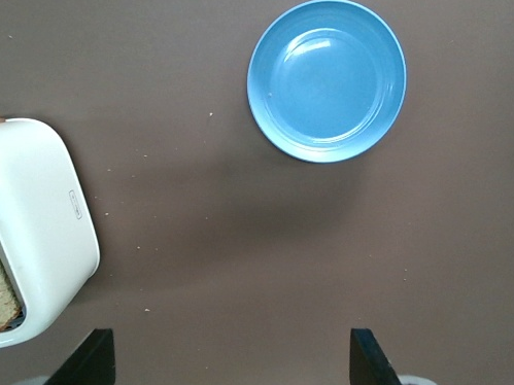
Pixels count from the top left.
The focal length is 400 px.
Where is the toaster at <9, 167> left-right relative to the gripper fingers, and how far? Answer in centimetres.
23.5 centimetres to the left
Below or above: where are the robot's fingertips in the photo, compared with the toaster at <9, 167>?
Below
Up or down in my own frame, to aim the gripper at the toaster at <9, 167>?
Up
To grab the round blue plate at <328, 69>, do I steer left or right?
Right
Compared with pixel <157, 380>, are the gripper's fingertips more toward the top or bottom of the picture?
Top
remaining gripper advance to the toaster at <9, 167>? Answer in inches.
9.1 inches
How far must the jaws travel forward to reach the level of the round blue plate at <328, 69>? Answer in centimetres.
35.9 centimetres
